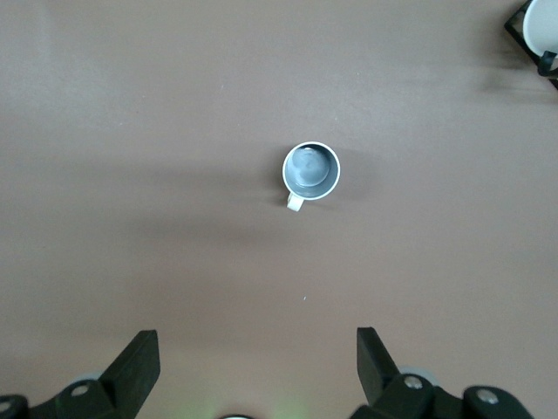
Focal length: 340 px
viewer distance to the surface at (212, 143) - 580 millimetres.
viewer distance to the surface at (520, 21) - 497 millimetres.
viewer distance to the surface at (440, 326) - 634 millimetres.
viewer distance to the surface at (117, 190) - 607 millimetres.
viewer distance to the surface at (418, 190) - 581 millimetres.
